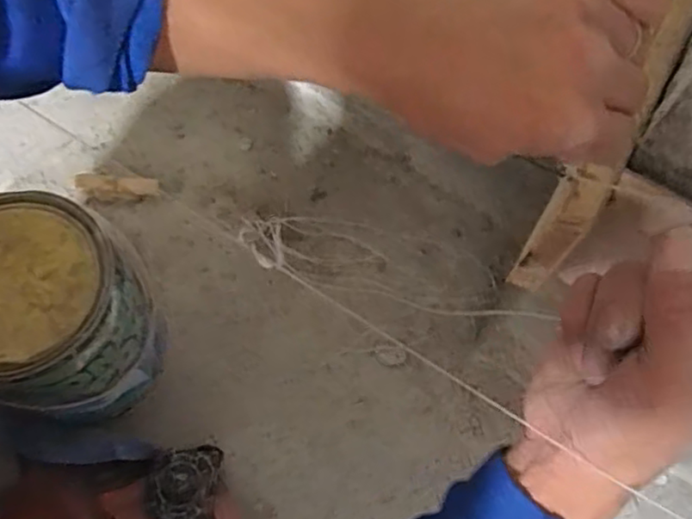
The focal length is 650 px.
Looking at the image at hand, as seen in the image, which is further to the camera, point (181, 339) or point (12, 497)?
point (181, 339)

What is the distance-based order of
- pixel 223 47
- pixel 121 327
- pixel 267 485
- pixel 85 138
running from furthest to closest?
1. pixel 85 138
2. pixel 267 485
3. pixel 121 327
4. pixel 223 47

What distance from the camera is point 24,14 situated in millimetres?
210

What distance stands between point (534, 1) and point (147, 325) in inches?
18.98

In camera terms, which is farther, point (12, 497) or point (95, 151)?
point (95, 151)

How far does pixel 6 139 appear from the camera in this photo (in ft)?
2.638

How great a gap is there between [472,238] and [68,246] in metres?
0.446

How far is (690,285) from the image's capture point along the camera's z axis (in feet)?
0.804

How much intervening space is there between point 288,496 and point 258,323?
7.48 inches

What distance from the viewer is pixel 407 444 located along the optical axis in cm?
67.0

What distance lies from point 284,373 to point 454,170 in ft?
1.016

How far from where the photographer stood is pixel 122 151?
2.640 ft

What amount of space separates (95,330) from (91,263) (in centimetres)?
5.8

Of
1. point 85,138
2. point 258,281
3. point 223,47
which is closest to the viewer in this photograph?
point 223,47

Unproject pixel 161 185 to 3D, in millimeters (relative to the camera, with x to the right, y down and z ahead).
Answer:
(-217, -83, 769)

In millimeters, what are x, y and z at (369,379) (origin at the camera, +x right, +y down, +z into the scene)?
(25, 132, 687)

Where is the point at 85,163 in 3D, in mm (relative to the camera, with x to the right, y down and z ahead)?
(-321, -114, 809)

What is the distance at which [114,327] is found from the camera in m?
0.535

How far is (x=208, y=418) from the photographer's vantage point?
661 millimetres

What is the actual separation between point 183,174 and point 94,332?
31.5 cm

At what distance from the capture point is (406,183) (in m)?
0.787

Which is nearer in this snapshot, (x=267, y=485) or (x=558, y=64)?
(x=558, y=64)

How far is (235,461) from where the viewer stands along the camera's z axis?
0.643 metres
